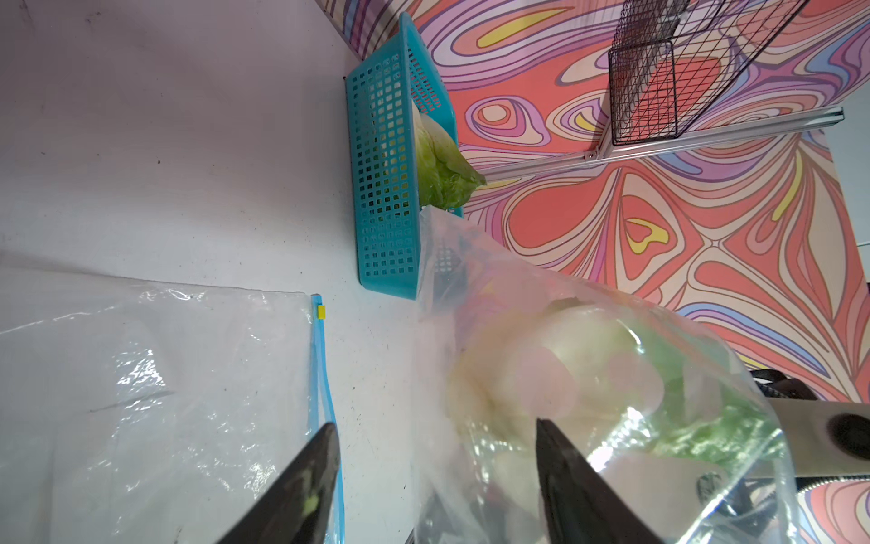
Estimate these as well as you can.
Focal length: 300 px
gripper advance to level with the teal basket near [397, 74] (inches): 14.6
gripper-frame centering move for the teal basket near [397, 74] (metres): left by 0.048, up by 0.117
